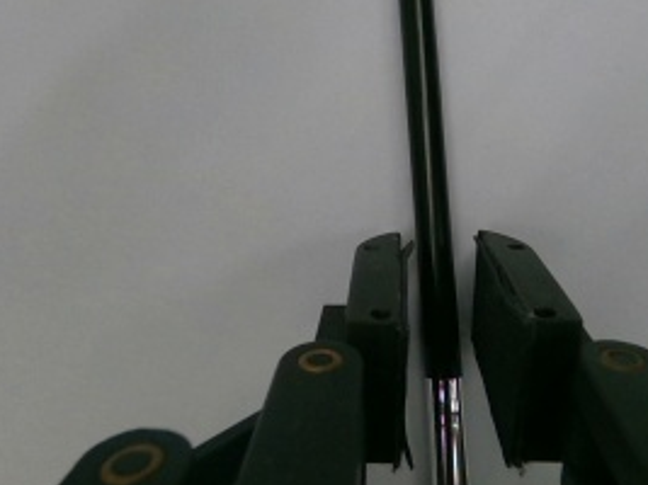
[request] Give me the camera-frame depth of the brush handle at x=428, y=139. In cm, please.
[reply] 11.0 cm
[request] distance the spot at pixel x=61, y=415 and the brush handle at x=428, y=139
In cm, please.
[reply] 9.9 cm
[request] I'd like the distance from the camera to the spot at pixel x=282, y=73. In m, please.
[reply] 0.119 m
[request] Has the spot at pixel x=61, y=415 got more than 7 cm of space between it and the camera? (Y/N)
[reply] Y
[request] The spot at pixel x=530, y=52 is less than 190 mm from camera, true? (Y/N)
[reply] Y
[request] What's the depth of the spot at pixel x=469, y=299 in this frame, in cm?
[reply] 9.4 cm
